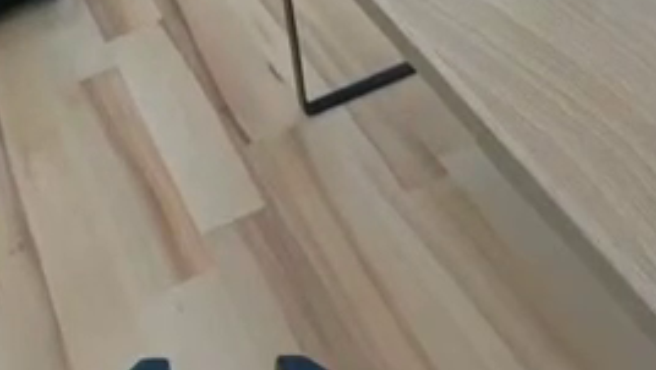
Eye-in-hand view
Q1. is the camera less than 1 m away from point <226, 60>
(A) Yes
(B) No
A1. (A)

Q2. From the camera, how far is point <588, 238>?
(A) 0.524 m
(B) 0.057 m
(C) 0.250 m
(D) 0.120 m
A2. (C)

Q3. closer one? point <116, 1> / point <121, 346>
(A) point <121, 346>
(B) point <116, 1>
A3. (A)

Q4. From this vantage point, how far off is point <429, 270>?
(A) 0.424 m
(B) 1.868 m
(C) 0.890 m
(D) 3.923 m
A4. (A)

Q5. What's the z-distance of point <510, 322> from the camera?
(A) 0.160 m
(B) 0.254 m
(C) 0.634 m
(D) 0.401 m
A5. (D)

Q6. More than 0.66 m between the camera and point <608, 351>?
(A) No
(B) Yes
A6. (A)

